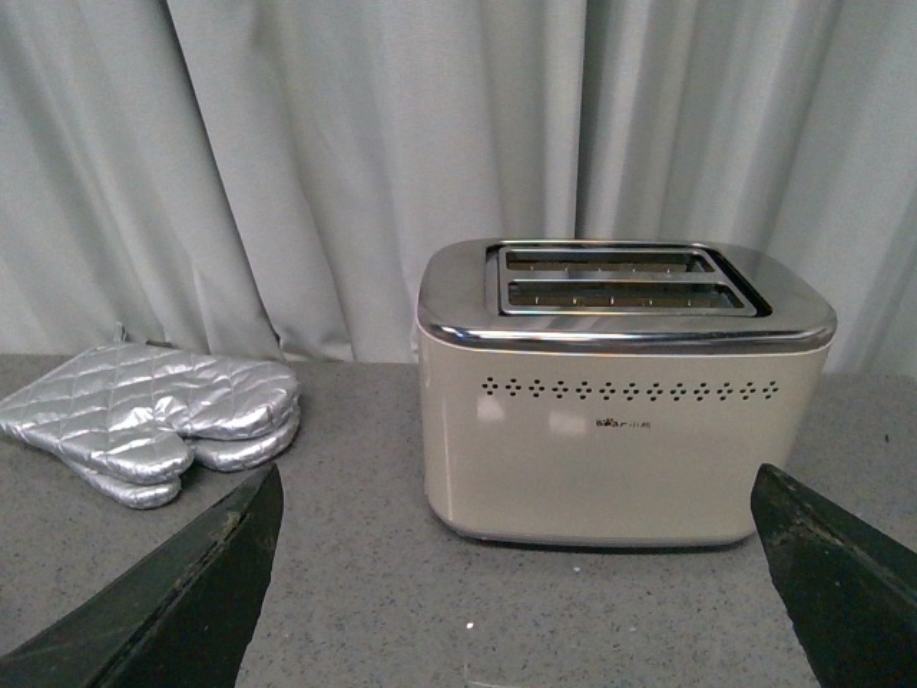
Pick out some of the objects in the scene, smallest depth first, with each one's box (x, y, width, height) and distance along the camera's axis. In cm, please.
- cream toaster: [417, 239, 420, 307], 32.4 cm
- silver oven mitt: [0, 343, 298, 164], 48.1 cm
- white curtain: [0, 0, 917, 374], 51.2 cm

